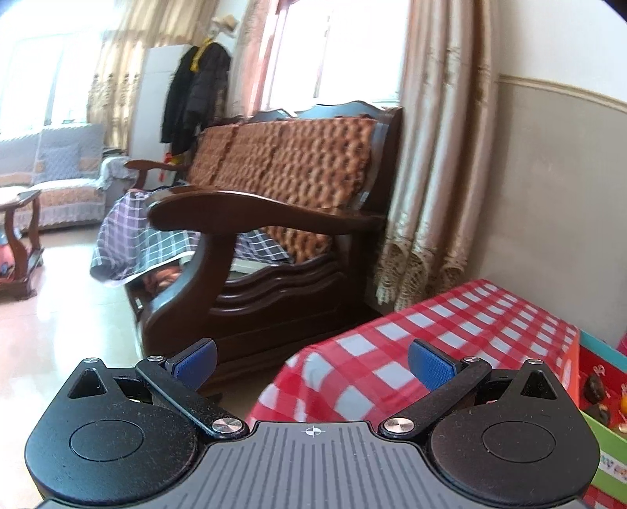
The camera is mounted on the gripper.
Q: Looking at this photo, what's the depth of the wooden sofa located at column 274, row 219?
A: 113.2 cm
B: 52.5 cm
A: B
Q: For this image, determine the depth of the surface at column 179, row 254.
A: 92.3 cm
B: 29.8 cm
C: 63.3 cm
D: 43.4 cm
A: C
Q: Please tell me the depth of the surface at column 154, row 498 as seen from the camera.
A: 6.7 cm
B: 12.9 cm
C: 3.5 cm
A: C
Q: Find the distance between the wooden sofa located at column 274, row 219 and the surface at column 550, row 386.
A: 50.0 cm
B: 25.4 cm
C: 98.5 cm
A: A
Q: Distance of the surface at column 472, row 178 relative to the surface at column 154, row 498?
A: 105.3 cm
B: 72.3 cm
A: B
